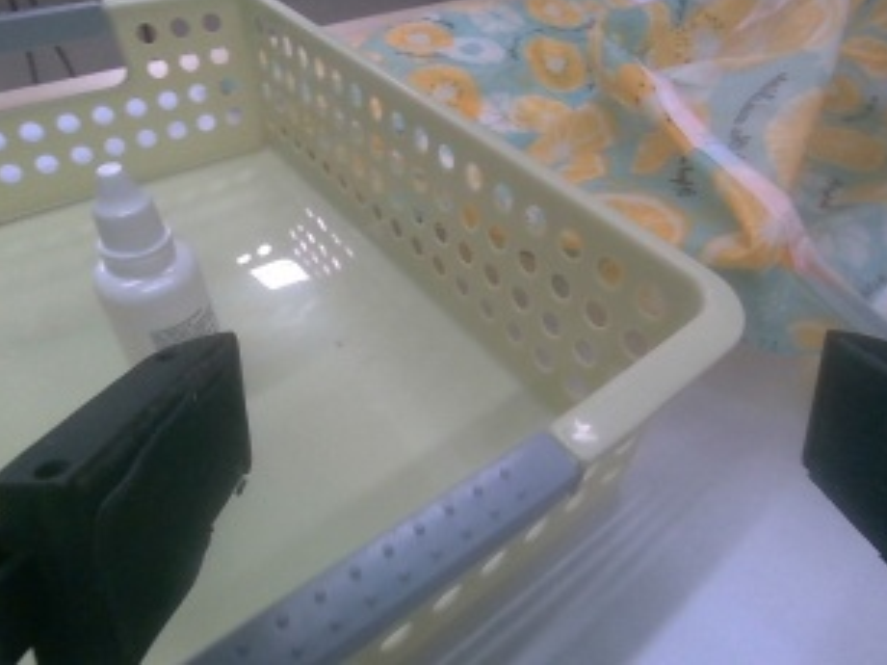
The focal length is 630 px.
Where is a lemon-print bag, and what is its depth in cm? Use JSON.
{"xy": [735, 91], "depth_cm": 19.7}
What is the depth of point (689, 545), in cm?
19.4
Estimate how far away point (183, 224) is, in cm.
29.4
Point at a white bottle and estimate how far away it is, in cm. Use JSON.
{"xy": [151, 293], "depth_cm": 18.6}
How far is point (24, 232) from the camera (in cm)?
28.4
